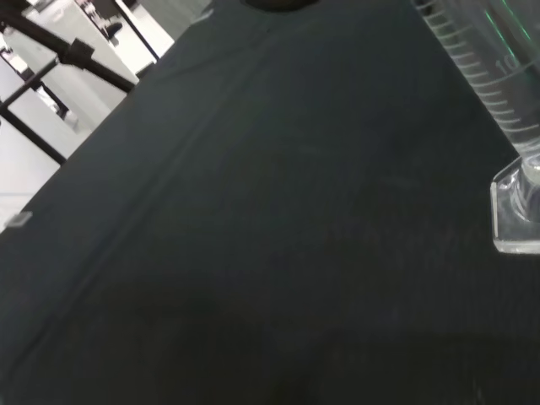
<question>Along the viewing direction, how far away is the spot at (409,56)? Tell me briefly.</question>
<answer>Roughly 37 centimeters from the viewpoint.</answer>
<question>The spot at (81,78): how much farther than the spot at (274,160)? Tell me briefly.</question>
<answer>Depth difference is 250 centimeters.</answer>
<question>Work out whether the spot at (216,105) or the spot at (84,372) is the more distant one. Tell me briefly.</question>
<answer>It would be the spot at (216,105).</answer>
